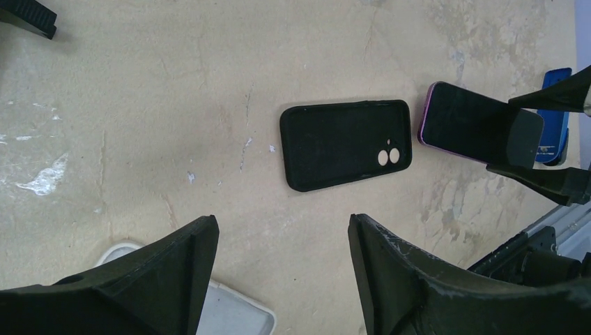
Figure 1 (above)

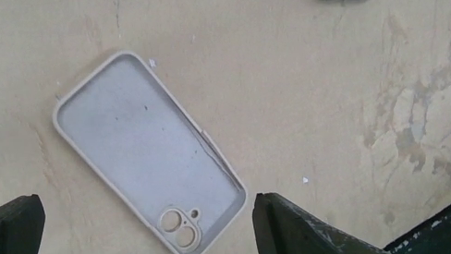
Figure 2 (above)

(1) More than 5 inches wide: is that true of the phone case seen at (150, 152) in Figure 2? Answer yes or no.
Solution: No.
